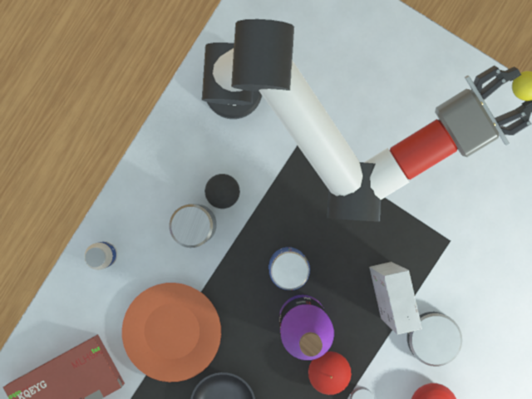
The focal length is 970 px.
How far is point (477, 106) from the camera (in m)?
1.29
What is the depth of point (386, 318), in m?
1.50
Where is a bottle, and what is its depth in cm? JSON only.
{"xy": [100, 255], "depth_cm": 148.7}
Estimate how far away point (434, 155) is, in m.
1.31
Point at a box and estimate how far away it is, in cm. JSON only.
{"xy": [396, 298], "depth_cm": 138.5}
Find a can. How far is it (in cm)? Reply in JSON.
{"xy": [435, 339], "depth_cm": 154.4}
